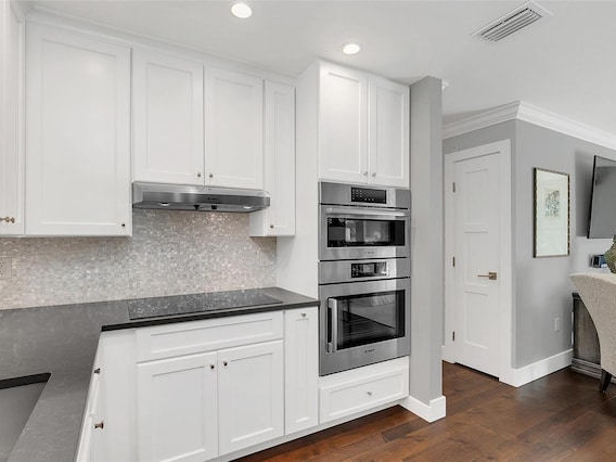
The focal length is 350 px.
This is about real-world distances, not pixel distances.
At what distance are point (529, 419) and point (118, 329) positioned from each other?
2820 millimetres

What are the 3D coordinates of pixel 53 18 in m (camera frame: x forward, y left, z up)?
(1.84, 1.33, 1.11)

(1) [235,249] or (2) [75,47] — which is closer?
(2) [75,47]

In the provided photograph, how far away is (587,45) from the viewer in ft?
7.10

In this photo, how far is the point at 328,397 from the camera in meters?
2.30

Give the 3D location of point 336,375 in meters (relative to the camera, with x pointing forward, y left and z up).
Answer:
(2.34, -0.19, -0.96)

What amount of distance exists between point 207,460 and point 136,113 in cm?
199

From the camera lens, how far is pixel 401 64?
238 centimetres

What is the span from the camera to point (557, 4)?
5.89ft

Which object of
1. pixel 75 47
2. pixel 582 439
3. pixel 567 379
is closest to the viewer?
pixel 75 47

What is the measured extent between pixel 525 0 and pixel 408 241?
1.53 m

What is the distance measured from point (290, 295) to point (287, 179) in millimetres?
821

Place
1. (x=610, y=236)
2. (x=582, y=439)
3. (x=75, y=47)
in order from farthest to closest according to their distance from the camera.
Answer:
(x=610, y=236)
(x=582, y=439)
(x=75, y=47)

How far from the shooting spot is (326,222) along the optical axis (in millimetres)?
2301

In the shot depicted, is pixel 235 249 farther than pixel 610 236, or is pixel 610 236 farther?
pixel 610 236

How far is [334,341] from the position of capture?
231cm

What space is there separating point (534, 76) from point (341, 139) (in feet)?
5.11

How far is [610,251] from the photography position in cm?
353

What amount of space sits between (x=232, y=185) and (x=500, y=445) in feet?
7.85

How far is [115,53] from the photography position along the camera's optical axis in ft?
6.51

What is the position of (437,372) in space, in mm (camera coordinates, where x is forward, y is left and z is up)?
(2550, -937, -1024)

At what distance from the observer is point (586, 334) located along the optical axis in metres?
3.44

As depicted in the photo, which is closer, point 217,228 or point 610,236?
point 217,228
